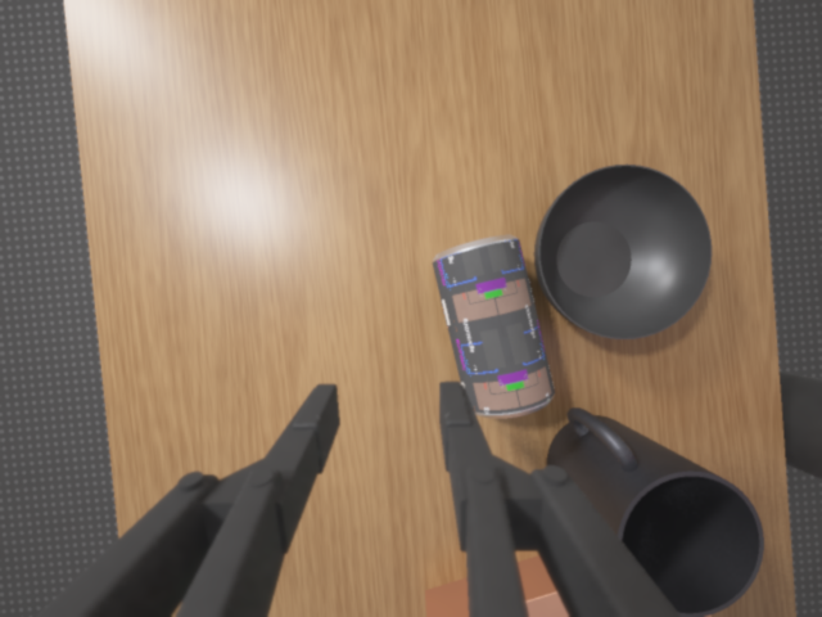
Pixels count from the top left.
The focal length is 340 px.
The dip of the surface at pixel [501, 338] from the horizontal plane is 6 degrees.
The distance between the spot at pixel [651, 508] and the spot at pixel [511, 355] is 7.1 inches.
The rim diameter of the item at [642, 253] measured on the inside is 4.9 inches.
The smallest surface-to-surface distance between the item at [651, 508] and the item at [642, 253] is 2.1 inches.
